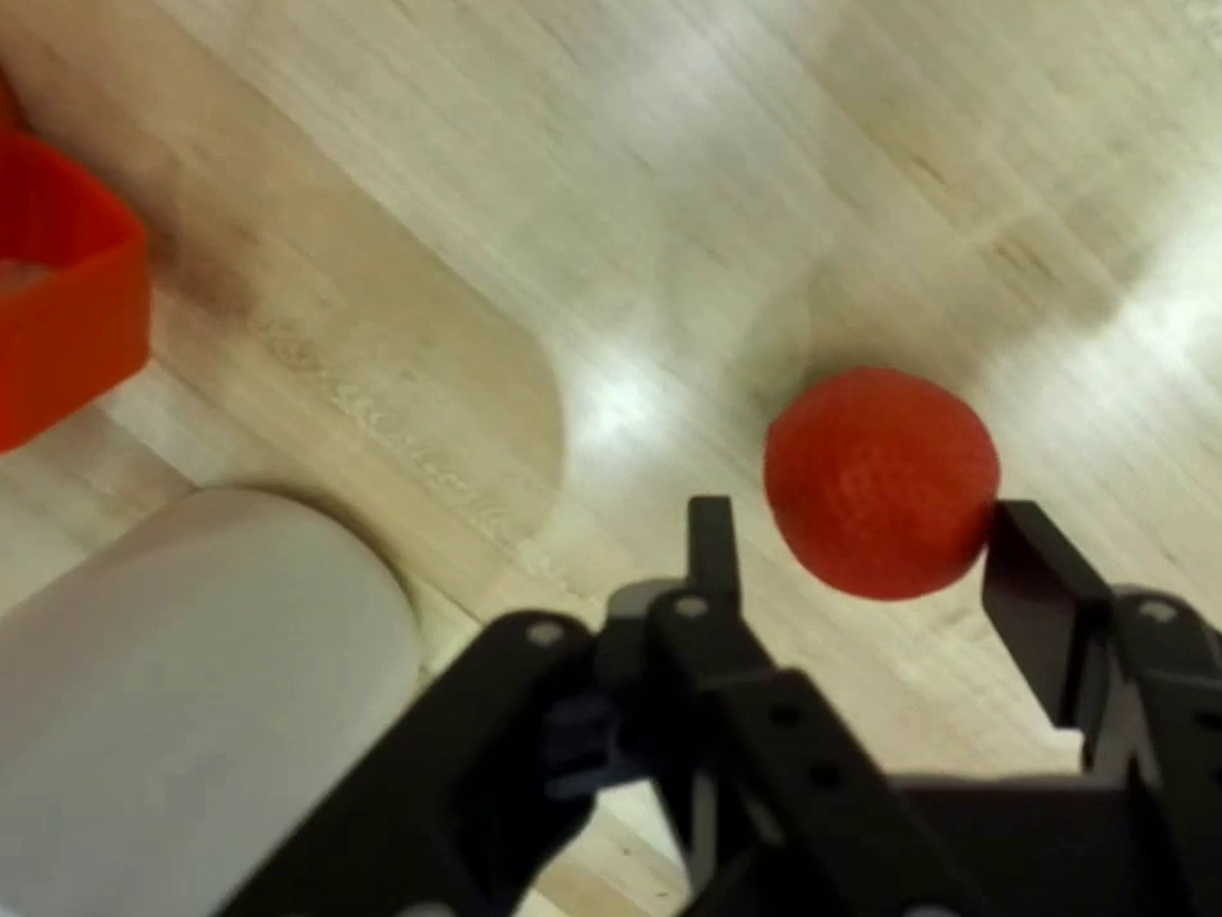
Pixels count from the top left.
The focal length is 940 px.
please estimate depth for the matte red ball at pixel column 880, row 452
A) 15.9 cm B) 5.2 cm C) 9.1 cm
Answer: A
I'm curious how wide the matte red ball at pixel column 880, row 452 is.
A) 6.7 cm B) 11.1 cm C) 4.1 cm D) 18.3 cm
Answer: C
